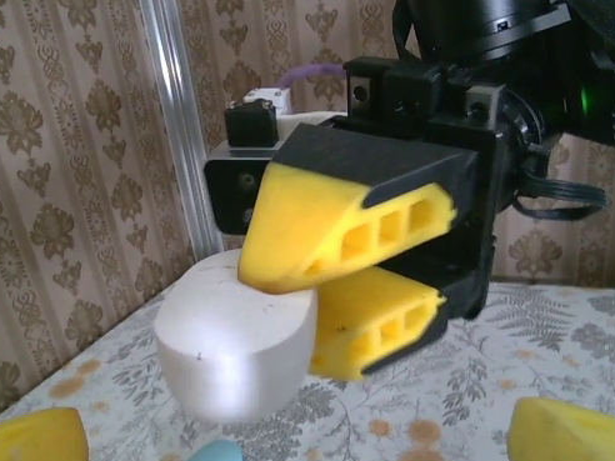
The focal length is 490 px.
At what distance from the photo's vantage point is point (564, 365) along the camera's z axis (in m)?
0.491

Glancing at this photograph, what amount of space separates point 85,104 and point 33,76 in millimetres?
82

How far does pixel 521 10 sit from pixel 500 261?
56.0 cm

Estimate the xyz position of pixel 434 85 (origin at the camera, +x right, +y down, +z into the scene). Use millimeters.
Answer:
(42, -48, 164)

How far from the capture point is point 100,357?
60.4 centimetres

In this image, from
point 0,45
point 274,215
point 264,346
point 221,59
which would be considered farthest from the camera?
point 221,59

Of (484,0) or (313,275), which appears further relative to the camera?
(484,0)

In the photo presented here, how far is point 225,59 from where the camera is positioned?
2.509ft

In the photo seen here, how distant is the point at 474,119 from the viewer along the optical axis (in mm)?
165

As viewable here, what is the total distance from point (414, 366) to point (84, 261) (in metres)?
0.449

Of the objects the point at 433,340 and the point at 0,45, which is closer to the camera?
the point at 433,340

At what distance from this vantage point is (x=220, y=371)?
108mm

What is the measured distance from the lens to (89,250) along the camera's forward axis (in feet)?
2.157

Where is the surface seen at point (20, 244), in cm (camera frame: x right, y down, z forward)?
(-34.1, 1.6, 56.1)

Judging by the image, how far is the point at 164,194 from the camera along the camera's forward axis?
2.645 feet

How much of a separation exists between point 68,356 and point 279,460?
36.1 cm

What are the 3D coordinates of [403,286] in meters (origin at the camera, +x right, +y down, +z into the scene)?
(0.033, 0.019, 0.168)

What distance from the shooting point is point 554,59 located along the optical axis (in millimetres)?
228

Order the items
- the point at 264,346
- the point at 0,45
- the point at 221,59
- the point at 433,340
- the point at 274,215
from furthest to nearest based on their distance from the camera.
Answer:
the point at 221,59, the point at 0,45, the point at 433,340, the point at 274,215, the point at 264,346

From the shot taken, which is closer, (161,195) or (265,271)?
(265,271)

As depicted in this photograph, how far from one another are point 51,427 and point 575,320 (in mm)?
603

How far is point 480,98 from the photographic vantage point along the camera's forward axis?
0.161 meters

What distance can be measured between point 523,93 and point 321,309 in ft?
0.449
